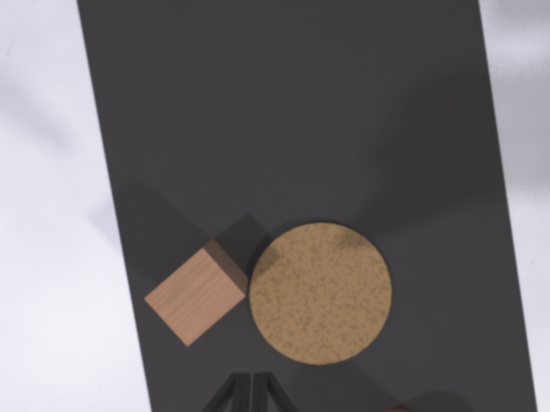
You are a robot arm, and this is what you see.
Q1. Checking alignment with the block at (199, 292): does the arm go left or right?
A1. left

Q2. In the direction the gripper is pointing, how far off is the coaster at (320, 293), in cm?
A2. ~9.4 centimeters

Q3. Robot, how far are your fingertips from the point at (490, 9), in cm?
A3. ~25.1 centimeters

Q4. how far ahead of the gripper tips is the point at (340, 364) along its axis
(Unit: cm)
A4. ~9.8 centimeters

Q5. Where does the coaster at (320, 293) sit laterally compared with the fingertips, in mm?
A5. right by 38 millimeters

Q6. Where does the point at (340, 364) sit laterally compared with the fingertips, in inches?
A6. right by 2.0 inches

